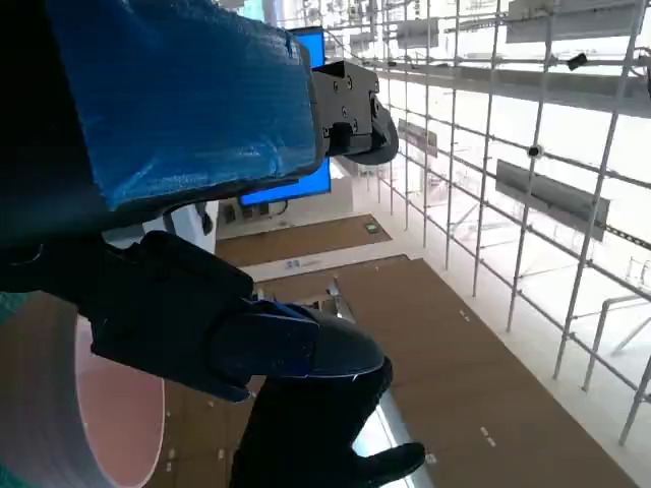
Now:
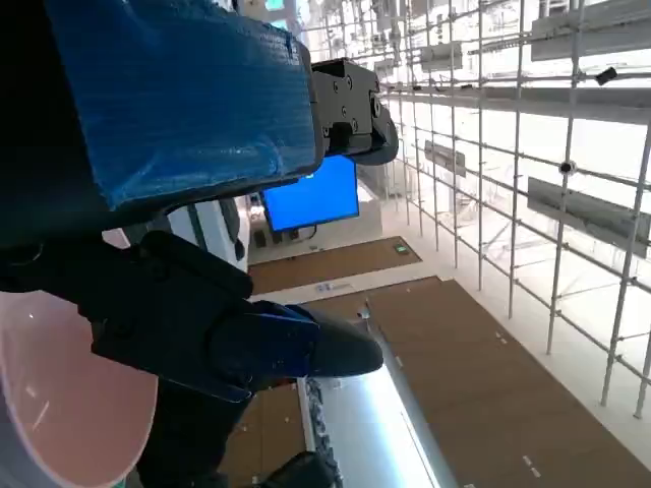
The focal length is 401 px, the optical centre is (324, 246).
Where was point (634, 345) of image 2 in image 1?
[586, 322]
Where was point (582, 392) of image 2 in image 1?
[537, 368]
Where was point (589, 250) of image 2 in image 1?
[551, 233]
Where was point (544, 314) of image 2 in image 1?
[506, 293]
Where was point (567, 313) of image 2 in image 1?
[527, 293]
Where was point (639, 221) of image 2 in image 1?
[598, 206]
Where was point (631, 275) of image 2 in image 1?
[587, 257]
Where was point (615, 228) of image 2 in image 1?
[577, 212]
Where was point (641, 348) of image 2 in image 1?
[592, 325]
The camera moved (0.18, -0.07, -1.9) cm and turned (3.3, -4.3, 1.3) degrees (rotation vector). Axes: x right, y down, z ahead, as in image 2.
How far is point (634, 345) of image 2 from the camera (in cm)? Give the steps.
In image 1: (586, 322)
Lens distortion: small
Corrected for the turn = (586, 322) rotated by (-3.3, 4.3, -1.3) degrees = (637, 344)
Disparity in x = 637 − 634 = 3 px, too small to triangulate
Depth by eye ≈ 246.2 cm
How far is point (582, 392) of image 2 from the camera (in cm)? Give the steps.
In image 1: (537, 368)
Lens distortion: small
Corrected for the turn = (537, 368) rotated by (-3.3, 4.3, -1.3) degrees = (585, 394)
Disparity in x = 585 − 582 = 3 px, too small to triangulate
Depth by eye ≈ 242.8 cm
